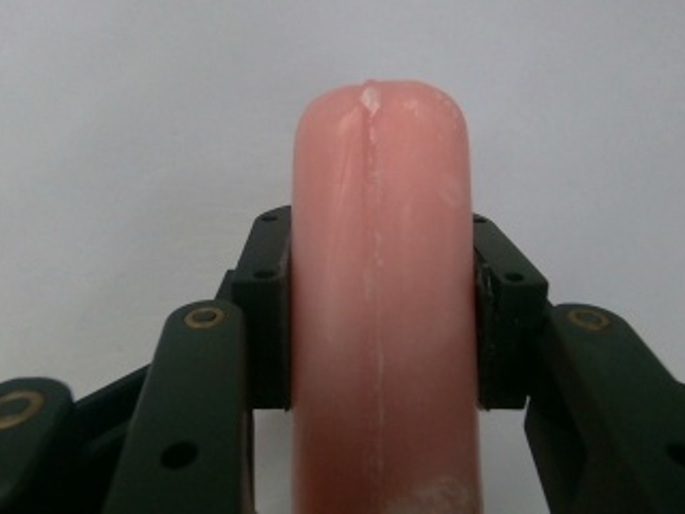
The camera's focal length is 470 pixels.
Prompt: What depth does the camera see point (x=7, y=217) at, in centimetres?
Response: 13.8 centimetres

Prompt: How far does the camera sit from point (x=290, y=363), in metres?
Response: 0.083 metres

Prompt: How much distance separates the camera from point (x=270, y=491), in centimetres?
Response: 13.0 centimetres

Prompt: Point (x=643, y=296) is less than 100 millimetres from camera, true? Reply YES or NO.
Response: NO

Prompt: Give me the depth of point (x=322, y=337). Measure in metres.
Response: 0.077 metres

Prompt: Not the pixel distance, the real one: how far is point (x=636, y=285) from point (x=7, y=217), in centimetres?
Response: 19.4 centimetres

